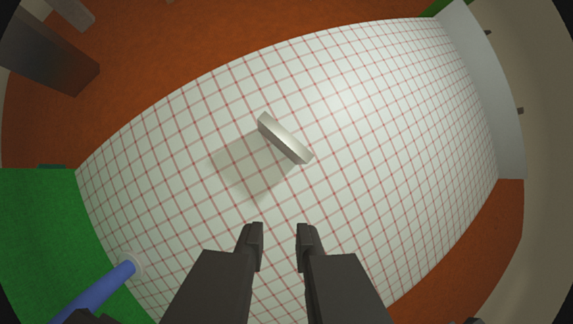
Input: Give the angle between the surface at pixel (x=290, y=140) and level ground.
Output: 0°
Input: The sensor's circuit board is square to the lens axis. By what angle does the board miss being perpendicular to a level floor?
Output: 82°
